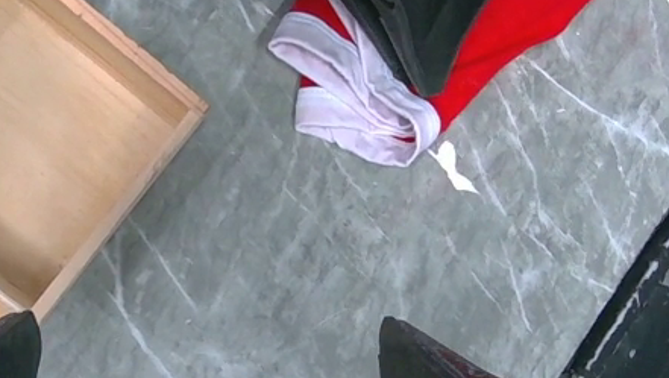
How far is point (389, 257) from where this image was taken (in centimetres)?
35.1

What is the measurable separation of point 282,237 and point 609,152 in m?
0.200

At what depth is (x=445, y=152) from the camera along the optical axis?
0.369 metres

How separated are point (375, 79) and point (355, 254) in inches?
3.50

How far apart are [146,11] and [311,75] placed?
8.7 cm

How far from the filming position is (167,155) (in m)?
0.269

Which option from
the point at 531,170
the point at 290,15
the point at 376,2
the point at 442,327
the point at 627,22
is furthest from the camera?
the point at 627,22

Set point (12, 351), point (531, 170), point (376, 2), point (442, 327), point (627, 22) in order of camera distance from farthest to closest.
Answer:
point (627, 22) > point (531, 170) > point (442, 327) > point (376, 2) > point (12, 351)

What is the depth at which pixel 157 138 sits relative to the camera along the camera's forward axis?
1.020 feet

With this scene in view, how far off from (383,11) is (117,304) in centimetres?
17.9

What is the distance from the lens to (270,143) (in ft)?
1.099

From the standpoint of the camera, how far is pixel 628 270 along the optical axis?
40.2 cm

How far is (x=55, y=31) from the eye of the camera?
299 mm

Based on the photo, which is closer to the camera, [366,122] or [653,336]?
[366,122]

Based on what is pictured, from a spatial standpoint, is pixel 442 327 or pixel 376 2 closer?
pixel 376 2

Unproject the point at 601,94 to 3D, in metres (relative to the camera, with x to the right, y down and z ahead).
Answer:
(0.149, -0.052, 0.407)

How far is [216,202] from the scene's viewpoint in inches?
12.68

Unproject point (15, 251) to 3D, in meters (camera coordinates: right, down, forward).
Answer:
(-0.147, 0.028, 0.283)

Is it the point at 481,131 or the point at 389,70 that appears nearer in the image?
the point at 389,70

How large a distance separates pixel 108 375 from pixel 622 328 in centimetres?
28.8

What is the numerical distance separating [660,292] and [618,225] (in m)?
0.048

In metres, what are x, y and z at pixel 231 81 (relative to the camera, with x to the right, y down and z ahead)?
(-0.053, -0.054, 0.332)

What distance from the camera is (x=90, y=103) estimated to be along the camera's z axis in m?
0.302
